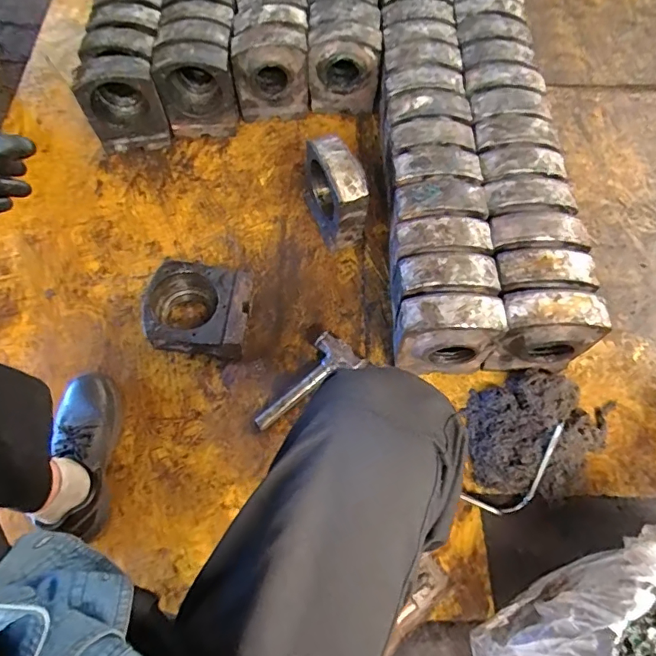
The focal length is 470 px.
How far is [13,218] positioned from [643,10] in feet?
5.373

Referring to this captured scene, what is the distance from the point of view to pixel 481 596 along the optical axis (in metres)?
0.724

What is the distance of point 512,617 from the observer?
0.678 m

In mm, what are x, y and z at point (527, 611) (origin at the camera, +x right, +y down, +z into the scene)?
(284, 405, 675)

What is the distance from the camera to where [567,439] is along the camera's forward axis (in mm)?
764

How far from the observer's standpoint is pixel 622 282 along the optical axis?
3.160 ft

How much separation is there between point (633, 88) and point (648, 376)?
30.37 inches

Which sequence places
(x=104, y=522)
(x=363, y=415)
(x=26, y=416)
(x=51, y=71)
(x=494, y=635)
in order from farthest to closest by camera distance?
(x=51, y=71) → (x=104, y=522) → (x=494, y=635) → (x=26, y=416) → (x=363, y=415)

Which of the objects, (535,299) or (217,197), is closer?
(535,299)

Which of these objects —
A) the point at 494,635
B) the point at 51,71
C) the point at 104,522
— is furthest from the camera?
the point at 51,71

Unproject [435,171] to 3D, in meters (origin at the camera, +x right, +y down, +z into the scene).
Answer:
(0.191, -0.277, 0.838)

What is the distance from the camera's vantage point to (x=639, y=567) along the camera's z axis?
58.6cm

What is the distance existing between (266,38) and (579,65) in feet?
2.694

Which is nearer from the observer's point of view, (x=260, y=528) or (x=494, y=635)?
(x=260, y=528)

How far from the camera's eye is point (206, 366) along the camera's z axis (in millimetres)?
886

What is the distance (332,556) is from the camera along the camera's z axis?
32.2cm

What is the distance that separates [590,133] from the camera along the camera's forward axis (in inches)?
44.41

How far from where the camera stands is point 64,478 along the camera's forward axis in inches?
26.18

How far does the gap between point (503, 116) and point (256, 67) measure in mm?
487

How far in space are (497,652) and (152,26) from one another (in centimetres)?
112.3

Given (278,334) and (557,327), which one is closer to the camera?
(557,327)

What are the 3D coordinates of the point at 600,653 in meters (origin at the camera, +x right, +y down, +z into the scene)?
(0.317, 0.380, 0.552)

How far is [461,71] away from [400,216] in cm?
36.9
